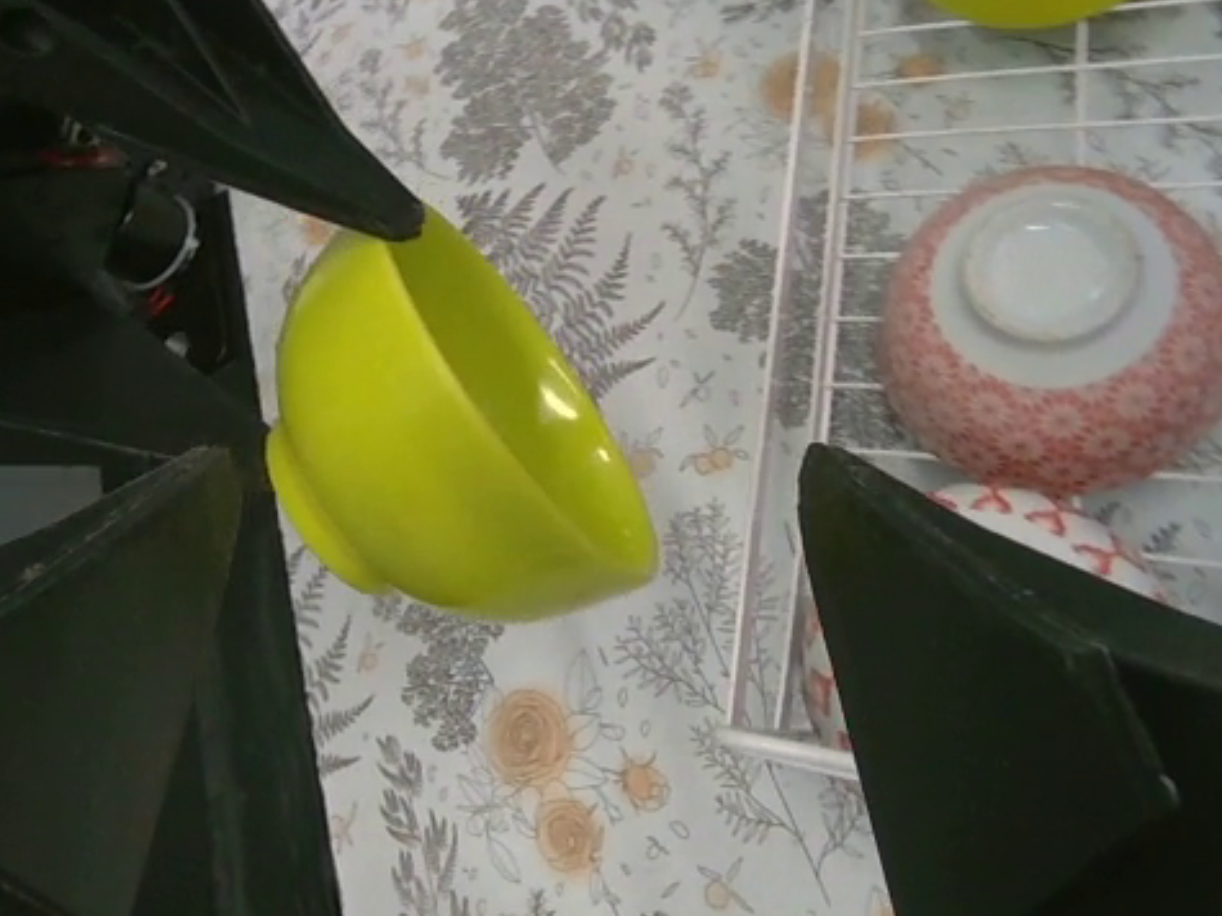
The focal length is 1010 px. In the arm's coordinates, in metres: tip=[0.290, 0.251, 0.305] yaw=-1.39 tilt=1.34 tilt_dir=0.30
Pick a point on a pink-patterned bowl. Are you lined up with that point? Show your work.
Pink-patterned bowl: at (1061, 322)
Spot straight below the gripper: (847, 682)
Gap right in the picture ≈ 0.091 m
Gap up in the picture ≈ 0.088 m
Picture right, in the arm's axes = (cos(yaw), sin(yaw)) = (cos(-1.39), sin(-1.39)) = (0.180, -0.984)
Picture up, in the arm's axes = (-sin(yaw), cos(yaw)) = (0.984, 0.180)
Move = gap right × picture right + gap up × picture up = 0.091 × (0.180, -0.984) + 0.088 × (0.984, 0.180) = (0.103, -0.074) m
Goal = tip + move = (0.290, 0.251) + (0.103, -0.074) = (0.393, 0.177) m
Distance to move = √(0.103² + (-0.074)²) = 0.127 m
Lined up (within 0.02 m)? 0.127 ≥ 0.02, so no
